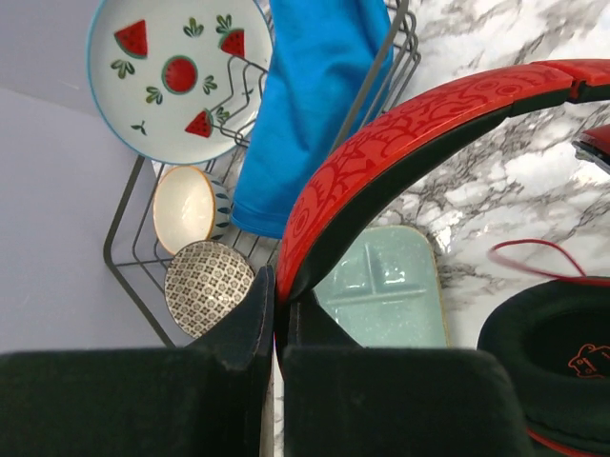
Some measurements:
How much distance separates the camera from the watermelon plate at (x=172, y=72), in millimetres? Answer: 393 millimetres
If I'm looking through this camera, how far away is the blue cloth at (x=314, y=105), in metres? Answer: 0.314 metres
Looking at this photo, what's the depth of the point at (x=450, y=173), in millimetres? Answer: 377 millimetres
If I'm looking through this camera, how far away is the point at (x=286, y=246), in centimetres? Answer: 11.7 centimetres
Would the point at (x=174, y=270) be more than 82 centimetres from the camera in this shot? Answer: no
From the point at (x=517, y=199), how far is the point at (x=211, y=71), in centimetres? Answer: 34.7 centimetres
